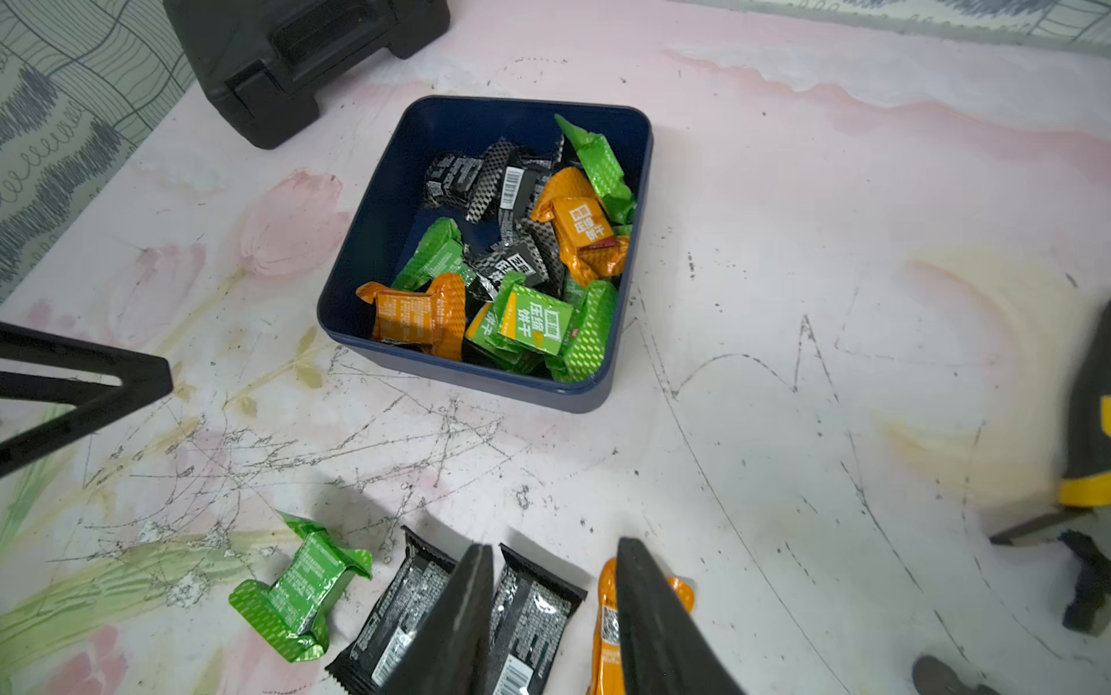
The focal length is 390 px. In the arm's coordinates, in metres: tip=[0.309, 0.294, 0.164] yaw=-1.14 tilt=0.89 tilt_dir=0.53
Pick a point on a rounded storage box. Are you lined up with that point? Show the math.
Rounded storage box: pixel (376, 241)
Spot straight below the gripper: (583, 544)
Error right in the picture ~ -0.142 m
Error up in the picture ~ 0.184 m
Picture right, in the arm's axes = (cos(yaw), sin(yaw)) = (cos(-1.14), sin(-1.14)) = (0.418, -0.909)
Picture up, in the arm's axes = (-sin(yaw), cos(yaw)) = (0.909, 0.418)
Move = error right * picture right + error up * picture up = -0.142 * (0.418, -0.909) + 0.184 * (0.909, 0.418) = (0.108, 0.206) m
Goal = tip + move = (0.309, 0.294) + (0.108, 0.206) = (0.417, 0.500) m
Length of the move = sqrt(0.108**2 + 0.206**2) = 0.233 m
Lined up (within 0.02 m)? 0.233 >= 0.02, so no
